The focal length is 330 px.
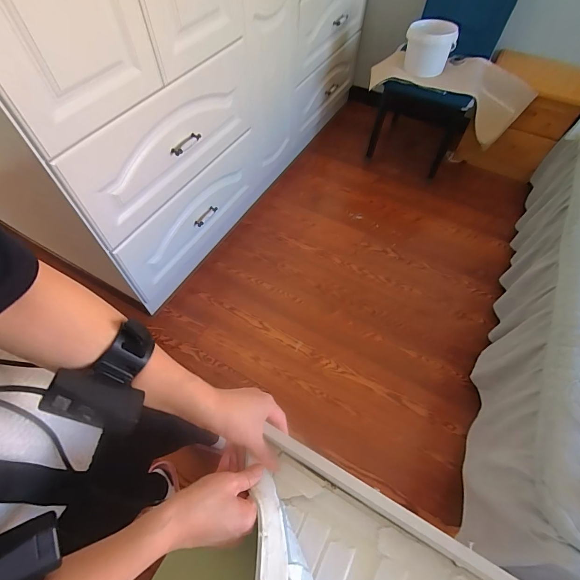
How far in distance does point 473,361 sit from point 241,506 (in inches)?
46.10

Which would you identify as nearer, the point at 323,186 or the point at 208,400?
the point at 208,400

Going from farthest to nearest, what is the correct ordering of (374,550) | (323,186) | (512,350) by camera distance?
(323,186) > (512,350) > (374,550)

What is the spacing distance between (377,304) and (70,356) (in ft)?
4.011

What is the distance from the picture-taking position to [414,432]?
3.600ft

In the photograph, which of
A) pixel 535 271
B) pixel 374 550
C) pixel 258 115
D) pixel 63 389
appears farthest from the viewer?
pixel 258 115

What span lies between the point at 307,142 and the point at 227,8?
2.986 ft

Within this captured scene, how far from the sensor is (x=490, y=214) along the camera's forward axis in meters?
1.699

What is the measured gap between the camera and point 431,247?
59.80 inches

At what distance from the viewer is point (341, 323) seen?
132.3 centimetres

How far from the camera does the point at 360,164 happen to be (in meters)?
1.891

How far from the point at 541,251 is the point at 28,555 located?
1.459m

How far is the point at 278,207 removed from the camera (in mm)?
1662

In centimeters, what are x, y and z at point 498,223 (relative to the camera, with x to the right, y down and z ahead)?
(104.7, -33.4, 165.1)

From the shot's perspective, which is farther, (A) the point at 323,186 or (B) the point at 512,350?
(A) the point at 323,186

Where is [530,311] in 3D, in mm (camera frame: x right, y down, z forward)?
(766, 69, 1048)

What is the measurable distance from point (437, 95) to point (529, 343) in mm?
1064

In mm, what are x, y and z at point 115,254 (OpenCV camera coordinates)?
(-523, -107, 989)

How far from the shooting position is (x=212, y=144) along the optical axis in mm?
1141

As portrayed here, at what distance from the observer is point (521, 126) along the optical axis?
1560 millimetres

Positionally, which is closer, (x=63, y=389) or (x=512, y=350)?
(x=63, y=389)

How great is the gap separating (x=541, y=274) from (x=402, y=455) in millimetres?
748

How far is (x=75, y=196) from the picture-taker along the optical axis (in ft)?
2.662
